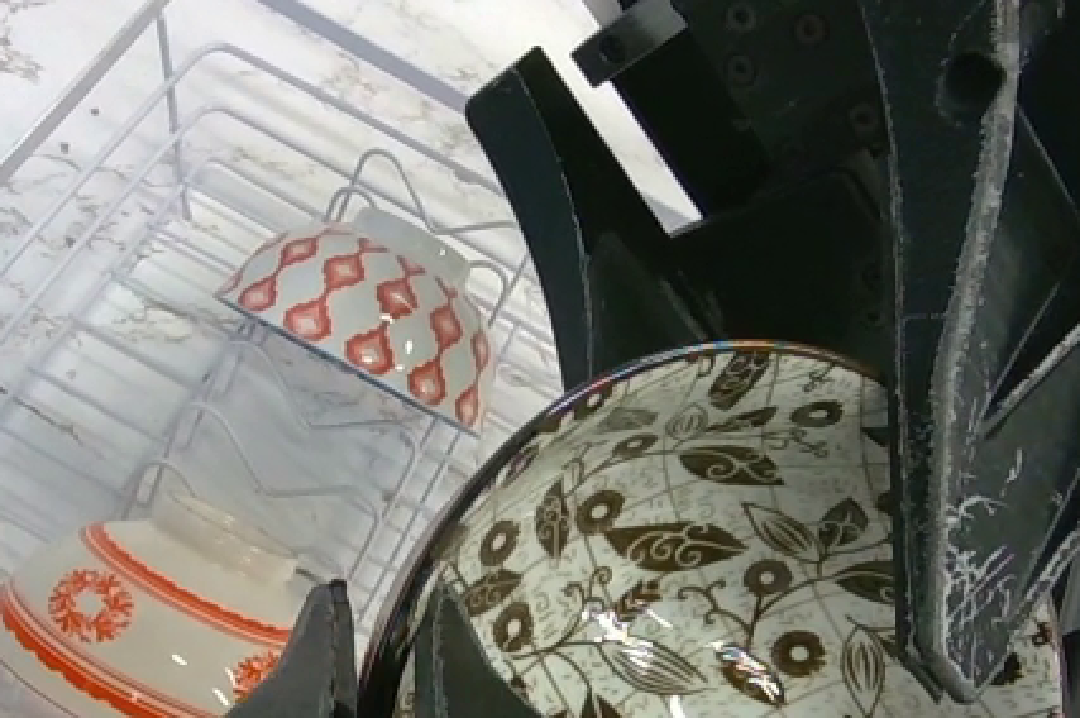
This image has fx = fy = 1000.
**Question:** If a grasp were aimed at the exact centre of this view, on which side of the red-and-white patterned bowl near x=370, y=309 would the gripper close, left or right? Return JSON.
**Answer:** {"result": "right"}

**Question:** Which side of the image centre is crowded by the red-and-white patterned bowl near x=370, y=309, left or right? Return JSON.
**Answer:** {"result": "left"}

